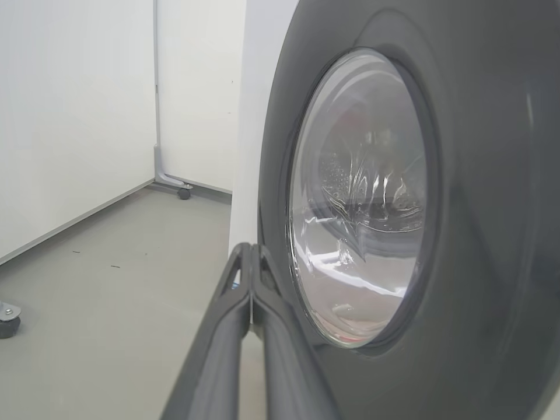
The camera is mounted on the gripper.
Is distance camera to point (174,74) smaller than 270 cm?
yep
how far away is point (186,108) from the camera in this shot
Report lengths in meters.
1.137 m
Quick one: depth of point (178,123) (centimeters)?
117.3 cm
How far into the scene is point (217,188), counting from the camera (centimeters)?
124.2 cm
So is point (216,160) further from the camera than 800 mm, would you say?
yep
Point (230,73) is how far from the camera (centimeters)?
103.7 cm
